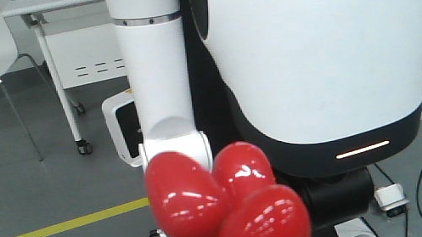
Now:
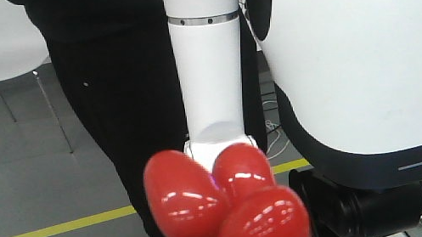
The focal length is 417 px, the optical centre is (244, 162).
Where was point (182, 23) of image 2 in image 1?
[125, 24]
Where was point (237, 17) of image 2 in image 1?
[179, 17]
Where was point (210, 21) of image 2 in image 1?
[151, 22]
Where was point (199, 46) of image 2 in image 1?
[143, 45]
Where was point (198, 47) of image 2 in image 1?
[142, 47]
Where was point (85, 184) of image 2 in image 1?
[55, 192]
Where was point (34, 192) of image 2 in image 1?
[3, 202]
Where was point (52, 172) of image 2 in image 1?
[21, 180]
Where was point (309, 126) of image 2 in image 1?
[253, 120]
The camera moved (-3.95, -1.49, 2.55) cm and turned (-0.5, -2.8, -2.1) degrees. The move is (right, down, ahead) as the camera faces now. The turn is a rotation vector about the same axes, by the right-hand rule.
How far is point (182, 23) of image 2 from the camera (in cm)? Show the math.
In image 1: (125, 24)
Lens distortion: small
Corrected for the turn = (125, 24) rotated by (0.5, 2.8, 2.1) degrees = (152, 18)
Disparity in x = 152 − 182 = -30 px
Pixels from centre = 152 − 244 = -92 px
Depth = (focal length × move right − pixels from centre × move ahead) / disparity = (417 × (-3.95) − (-92) × 2.55) / (-30) = (-1647.15 − (-234.6)) / (-30) = -1412.55 / (-30) = 47.1 cm
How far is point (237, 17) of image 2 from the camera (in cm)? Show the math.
In image 1: (179, 17)
Lens distortion: small
Corrected for the turn = (179, 17) rotated by (0.5, 2.8, 2.1) degrees = (205, 12)
Disparity in x = 205 − 237 = -32 px
Pixels from centre = 205 − 244 = -39 px
Depth = (focal length × move right − pixels from centre × move ahead) / disparity = (417 × (-3.95) − (-39) × 2.55) / (-32) = (-1647.15 − (-99.45)) / (-32) = -1547.7 / (-32) = 48.4 cm
